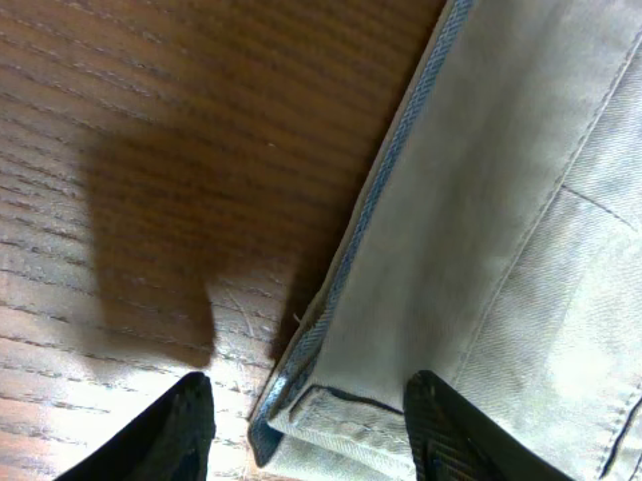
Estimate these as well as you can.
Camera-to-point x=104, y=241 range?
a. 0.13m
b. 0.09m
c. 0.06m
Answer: b. 0.09m
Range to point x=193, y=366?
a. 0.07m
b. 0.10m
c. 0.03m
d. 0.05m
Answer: b. 0.10m
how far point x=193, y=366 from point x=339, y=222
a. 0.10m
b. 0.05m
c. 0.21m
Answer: b. 0.05m
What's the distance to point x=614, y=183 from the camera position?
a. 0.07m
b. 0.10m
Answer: b. 0.10m
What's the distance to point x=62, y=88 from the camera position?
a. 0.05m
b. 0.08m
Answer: b. 0.08m
